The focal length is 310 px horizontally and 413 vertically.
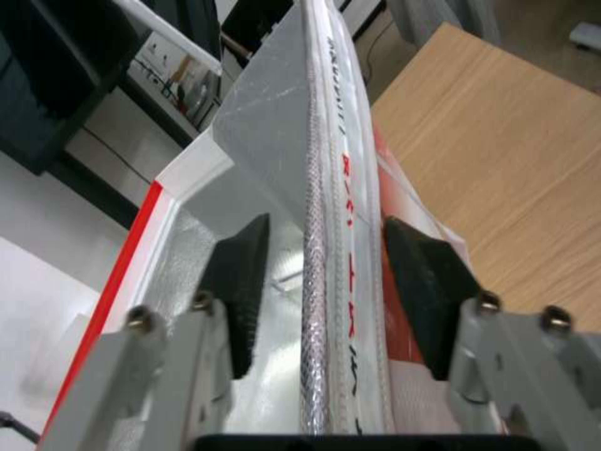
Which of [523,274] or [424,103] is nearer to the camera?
[523,274]

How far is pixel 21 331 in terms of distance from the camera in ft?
2.43

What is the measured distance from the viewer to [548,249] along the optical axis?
31.0 cm

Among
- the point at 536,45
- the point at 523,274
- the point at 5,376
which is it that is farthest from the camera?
the point at 536,45

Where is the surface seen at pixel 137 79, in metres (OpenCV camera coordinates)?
(-0.623, -0.418, 1.131)

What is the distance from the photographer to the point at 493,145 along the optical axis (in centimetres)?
40.6

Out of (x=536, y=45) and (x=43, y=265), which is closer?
(x=43, y=265)

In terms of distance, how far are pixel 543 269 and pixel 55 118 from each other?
94.0 centimetres

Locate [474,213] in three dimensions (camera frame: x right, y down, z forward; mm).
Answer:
(219, -14, 384)

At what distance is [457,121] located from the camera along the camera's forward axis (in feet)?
1.54

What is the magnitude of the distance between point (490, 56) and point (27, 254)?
3.091 ft

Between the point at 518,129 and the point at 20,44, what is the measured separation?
40.00 inches

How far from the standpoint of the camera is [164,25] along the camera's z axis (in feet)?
3.06

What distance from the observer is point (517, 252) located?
0.33 m

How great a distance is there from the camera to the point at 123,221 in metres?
0.80

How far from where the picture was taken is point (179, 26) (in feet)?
3.18

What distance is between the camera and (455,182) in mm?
425

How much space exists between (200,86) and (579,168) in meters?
1.76

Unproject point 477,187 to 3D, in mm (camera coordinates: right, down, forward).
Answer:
(230, -39, 396)

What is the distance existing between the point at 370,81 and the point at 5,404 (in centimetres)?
222.9

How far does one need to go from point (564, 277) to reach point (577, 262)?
15mm

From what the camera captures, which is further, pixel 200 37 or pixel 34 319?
pixel 200 37

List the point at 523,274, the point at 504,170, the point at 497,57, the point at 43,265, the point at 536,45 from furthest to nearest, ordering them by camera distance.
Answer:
1. the point at 536,45
2. the point at 43,265
3. the point at 497,57
4. the point at 504,170
5. the point at 523,274
